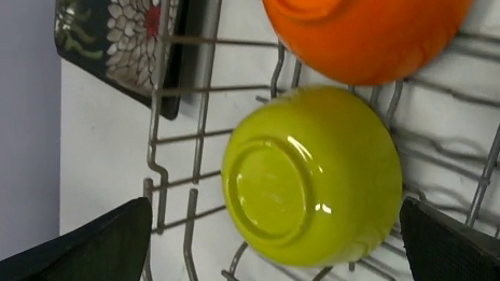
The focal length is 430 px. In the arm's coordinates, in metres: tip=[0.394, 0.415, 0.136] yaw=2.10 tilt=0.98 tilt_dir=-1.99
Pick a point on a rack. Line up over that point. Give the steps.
Rack: pixel (497, 150)
Going straight down, the gripper lands at: (402, 157)
Offset right in the picture ≈ 0.043 m
Offset up in the picture ≈ 0.007 m
Picture right, in the arm's axes = (cos(yaw), sin(yaw)) = (cos(2.10), sin(2.10)) = (-0.505, 0.863)
Picture up, in the arm's axes = (-sin(yaw), cos(yaw)) = (-0.863, -0.505)
Move = offset right · picture right + offset up · picture up = 0.043 · (-0.505, 0.863) + 0.007 · (-0.863, -0.505) = (-0.028, 0.034) m
New position = tip + move = (0.394, 0.415) + (-0.028, 0.034) = (0.366, 0.449) m
Distance to move = √((-0.028)² + 0.034²) = 0.044 m
Lined up to begin with (within 0.02 m)? 0.044 ≥ 0.02, so no
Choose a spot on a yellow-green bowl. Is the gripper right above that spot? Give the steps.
Yellow-green bowl: pixel (313, 179)
Going straight down, the gripper lands at: (402, 157)
Offset right in the picture ≈ -0.027 m
Offset up in the picture ≈ -0.009 m
Picture right, in the arm's axes = (cos(yaw), sin(yaw)) = (cos(2.10), sin(2.10)) = (-0.505, 0.863)
Picture up, in the arm's axes = (-sin(yaw), cos(yaw)) = (-0.863, -0.505)
Move = offset right · picture right + offset up · picture up = -0.027 · (-0.505, 0.863) + (-0.009) · (-0.863, -0.505) = (0.021, -0.019) m
New position = tip + move = (0.394, 0.415) + (0.021, -0.019) = (0.415, 0.396) m
Distance to move = √(0.021² + (-0.019)²) = 0.028 m
Lined up (within 0.02 m)? 0.028 ≥ 0.02, so no
